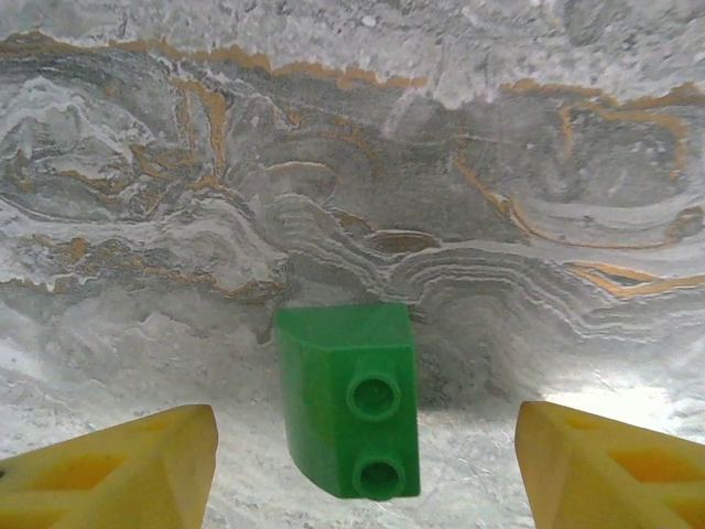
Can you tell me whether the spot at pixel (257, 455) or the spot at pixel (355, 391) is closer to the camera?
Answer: The spot at pixel (355, 391).
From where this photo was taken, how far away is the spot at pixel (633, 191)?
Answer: 98 millimetres.
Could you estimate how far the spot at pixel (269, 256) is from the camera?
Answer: 105 millimetres.
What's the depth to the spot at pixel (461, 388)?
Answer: 109 millimetres.
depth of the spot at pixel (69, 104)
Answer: 101 millimetres.
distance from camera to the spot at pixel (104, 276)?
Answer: 108 millimetres.
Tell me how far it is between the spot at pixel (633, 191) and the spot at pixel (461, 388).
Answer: 62 millimetres.
